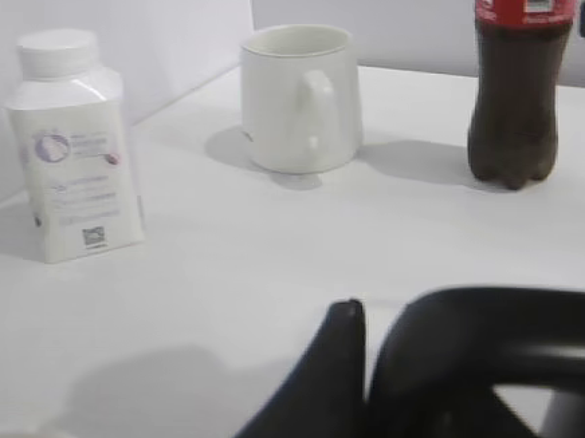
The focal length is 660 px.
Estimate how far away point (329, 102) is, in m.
0.45
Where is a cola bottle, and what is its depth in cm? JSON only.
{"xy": [517, 75], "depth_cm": 42.5}
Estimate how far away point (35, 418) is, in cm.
28.2
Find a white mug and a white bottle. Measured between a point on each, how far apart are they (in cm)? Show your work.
White mug: at (301, 95), depth ~ 44.8 cm
White bottle: at (73, 149), depth ~ 36.1 cm
Difference in the image plane ~ 12.2 cm
Depth difference = 44.8 - 36.1 = 8.7 cm
Straight-line distance = sqrt(difference in the image plane**2 + depth difference**2) = sqrt(12.2**2 + 8.7**2) = 15.0 cm
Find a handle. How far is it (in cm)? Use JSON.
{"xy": [501, 323], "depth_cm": 7.5}
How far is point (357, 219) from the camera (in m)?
0.42
